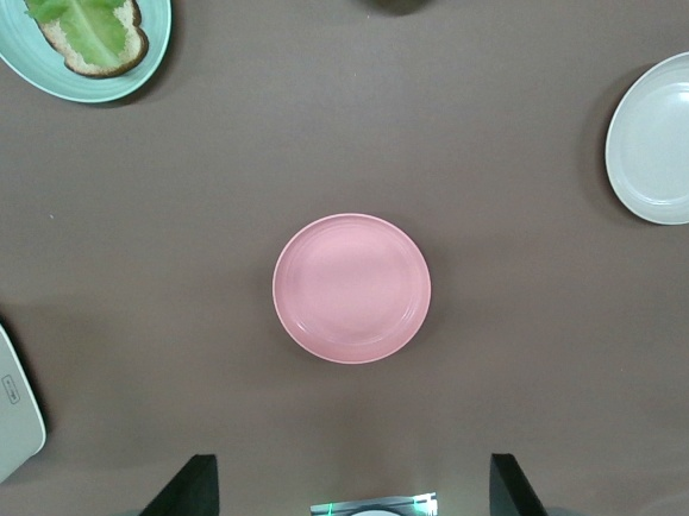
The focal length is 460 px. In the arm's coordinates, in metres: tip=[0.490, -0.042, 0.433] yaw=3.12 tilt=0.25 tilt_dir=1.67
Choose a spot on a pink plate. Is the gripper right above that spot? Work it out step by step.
Pink plate: at (350, 282)
Going straight down, the gripper lands at: (364, 227)
Offset right in the picture ≈ -0.020 m
Offset up in the picture ≈ -0.072 m
Picture right, in the arm's axes = (cos(yaw), sin(yaw)) = (cos(3.12), sin(3.12)) = (-1.000, 0.022)
Picture up, in the arm's axes = (-sin(yaw), cos(yaw)) = (-0.022, -1.000)
Move = offset right × picture right + offset up × picture up = -0.020 × (-1.000, 0.022) + (-0.072) × (-0.022, -1.000) = (0.022, 0.072) m
New position = tip + move = (0.490, -0.042) + (0.022, 0.072) = (0.512, 0.030) m
Distance to move = √(0.022² + 0.072²) = 0.075 m
Lined up (within 0.02 m)? 0.075 ≥ 0.02, so no
